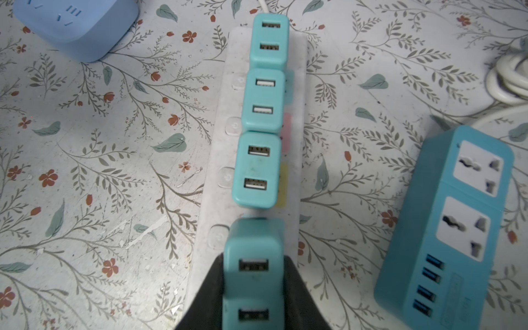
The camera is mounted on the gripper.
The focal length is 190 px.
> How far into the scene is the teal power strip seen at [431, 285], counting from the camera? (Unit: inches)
5.1in
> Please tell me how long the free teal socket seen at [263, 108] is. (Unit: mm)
40mm
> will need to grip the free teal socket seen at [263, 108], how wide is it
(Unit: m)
0.025m
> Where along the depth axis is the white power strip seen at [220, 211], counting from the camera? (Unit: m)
0.143m
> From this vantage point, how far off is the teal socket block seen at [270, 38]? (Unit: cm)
12.4cm
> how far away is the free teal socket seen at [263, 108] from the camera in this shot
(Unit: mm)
115mm
